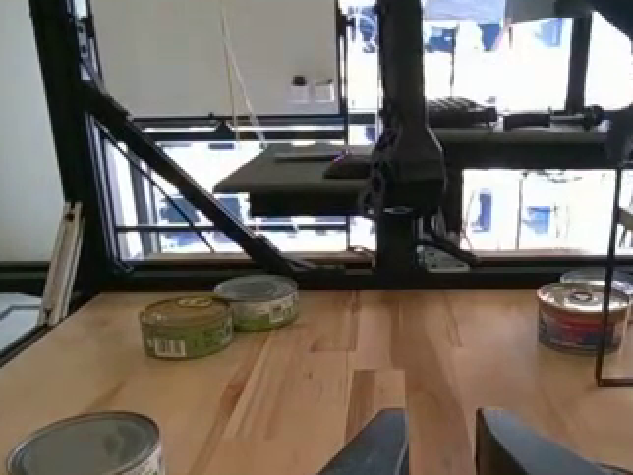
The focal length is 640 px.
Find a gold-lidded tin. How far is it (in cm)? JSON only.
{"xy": [187, 322], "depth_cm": 57.9}
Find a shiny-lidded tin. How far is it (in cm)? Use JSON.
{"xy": [95, 452], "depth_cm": 38.2}
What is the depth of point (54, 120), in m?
0.700
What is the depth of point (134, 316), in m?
0.683
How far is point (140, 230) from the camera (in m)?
0.772
